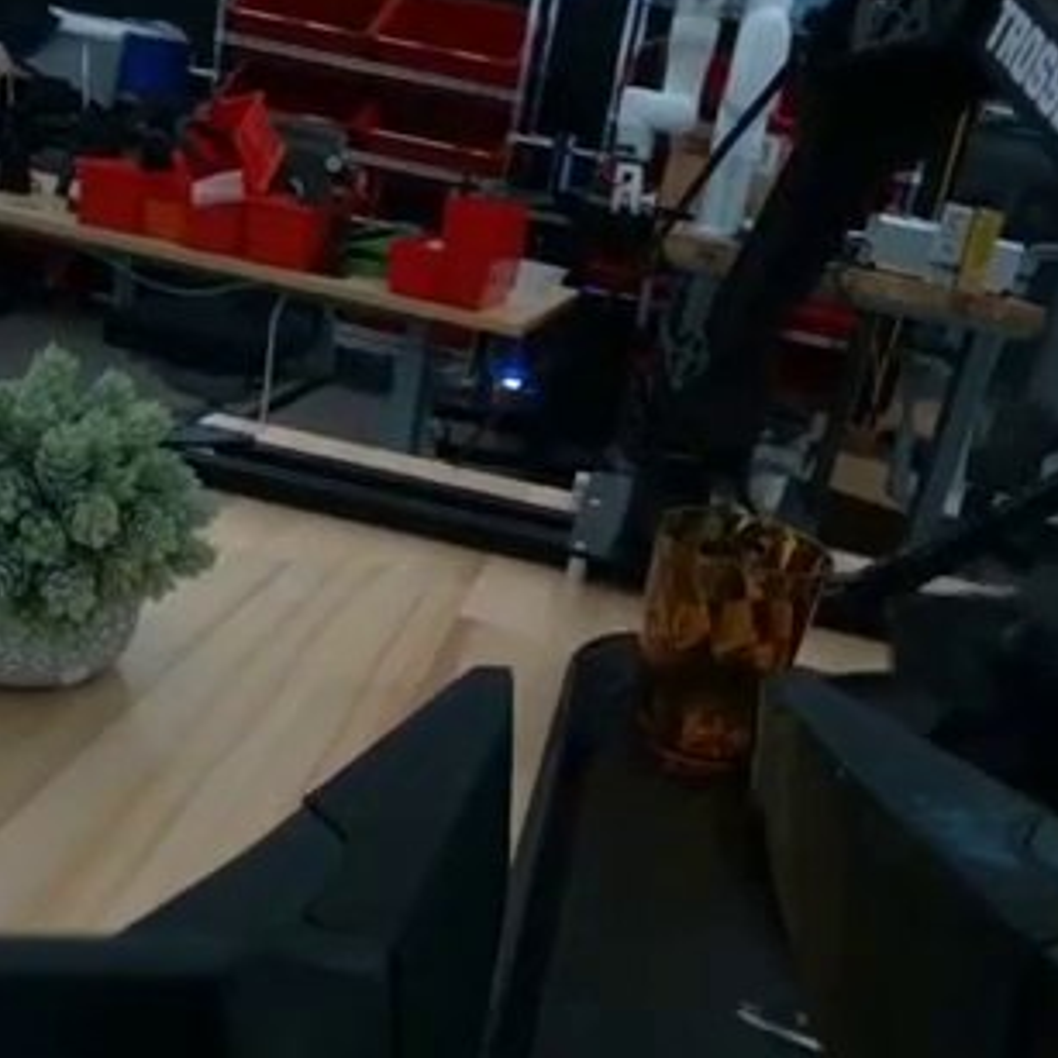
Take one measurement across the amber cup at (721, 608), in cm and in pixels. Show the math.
Actual size ≈ 12.7 cm
Edge pixels: (662, 759), (756, 519)
Apparent size = √((756 - 662)² + (759 - 519)²) = 258 px
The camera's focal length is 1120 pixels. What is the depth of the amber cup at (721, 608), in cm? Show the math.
Distance from the camera = focal length · actual size / apparent size = 1120 · 12.7 / 258 = 55.1 cm
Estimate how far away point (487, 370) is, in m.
3.058
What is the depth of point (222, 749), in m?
0.496
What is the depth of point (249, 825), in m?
0.449
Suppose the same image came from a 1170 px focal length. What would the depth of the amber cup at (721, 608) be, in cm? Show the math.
Distance from the camera = focal length · actual size / apparent size = 1170 · 12.7 / 258 = 57.6 cm
